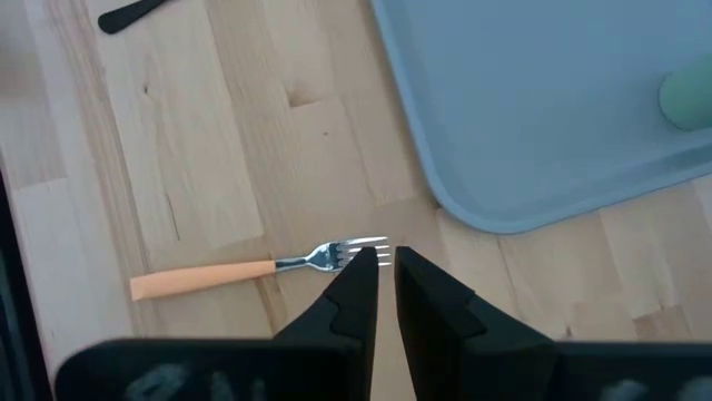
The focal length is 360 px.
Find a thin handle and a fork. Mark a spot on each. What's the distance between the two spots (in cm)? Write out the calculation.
Thin handle: at (184, 280), depth ≈ 27.9 cm
Fork: at (332, 255), depth ≈ 29.5 cm
Difference across the image ≈ 11.5 cm
Depth difference = 29.5 − 27.9 = 1.6 cm
Straight-line distance = √(difference across the image² + depth difference²) = √(11.5² + 1.6²) = 11.6 cm
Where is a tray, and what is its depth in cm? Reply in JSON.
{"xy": [530, 76], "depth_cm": 32.0}
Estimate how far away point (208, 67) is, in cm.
30.1
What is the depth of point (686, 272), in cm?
31.7
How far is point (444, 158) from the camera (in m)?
0.31
